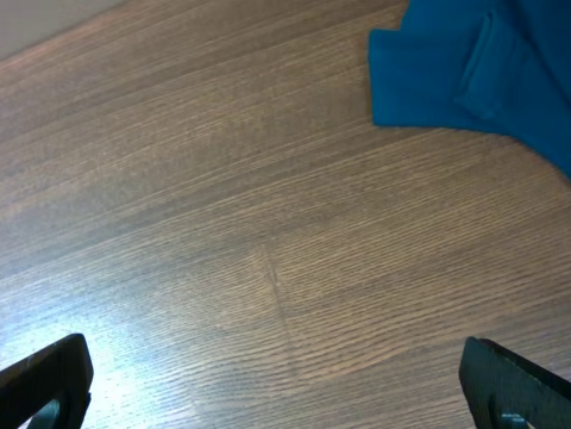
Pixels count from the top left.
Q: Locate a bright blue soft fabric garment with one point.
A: (526, 107)
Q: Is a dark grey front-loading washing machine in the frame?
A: No.
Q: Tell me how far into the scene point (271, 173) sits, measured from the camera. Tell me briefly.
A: Looks like 29.7 centimetres.
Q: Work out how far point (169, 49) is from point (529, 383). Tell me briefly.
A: Around 36.6 centimetres, point to point.
